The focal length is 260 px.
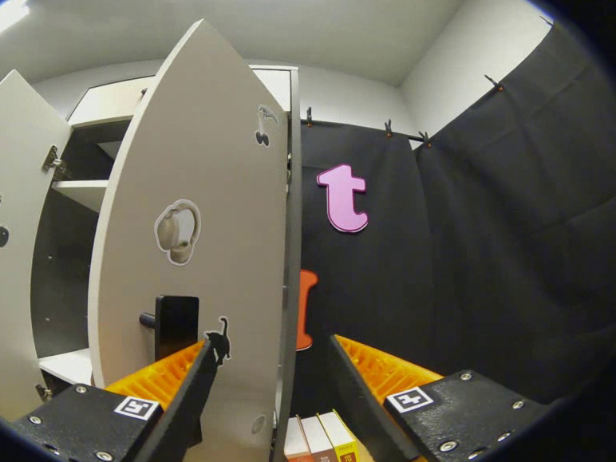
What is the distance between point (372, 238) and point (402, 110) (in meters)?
1.669

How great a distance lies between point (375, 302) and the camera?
2.686ft

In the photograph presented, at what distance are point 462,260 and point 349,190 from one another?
507mm

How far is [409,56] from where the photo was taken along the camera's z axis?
61.02 inches

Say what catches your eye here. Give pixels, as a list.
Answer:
- white ceiling (246, 14)

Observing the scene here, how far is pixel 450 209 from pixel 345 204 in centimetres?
42.0

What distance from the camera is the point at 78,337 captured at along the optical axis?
40.9 centimetres

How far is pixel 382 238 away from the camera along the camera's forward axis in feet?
2.931

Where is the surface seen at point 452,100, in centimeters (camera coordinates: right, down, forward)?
(104.4, -96.3, 132.2)

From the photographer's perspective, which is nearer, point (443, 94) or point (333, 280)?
point (333, 280)

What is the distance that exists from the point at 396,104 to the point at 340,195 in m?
1.639

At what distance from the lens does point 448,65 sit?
49.22 inches

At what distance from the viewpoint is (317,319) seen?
0.803m

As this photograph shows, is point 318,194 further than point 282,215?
Yes

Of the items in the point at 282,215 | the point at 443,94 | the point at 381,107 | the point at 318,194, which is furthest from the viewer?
the point at 381,107

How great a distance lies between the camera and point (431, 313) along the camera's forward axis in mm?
810

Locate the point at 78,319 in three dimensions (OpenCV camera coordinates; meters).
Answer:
(-0.583, 0.283, 0.425)

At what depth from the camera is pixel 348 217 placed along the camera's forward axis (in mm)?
888
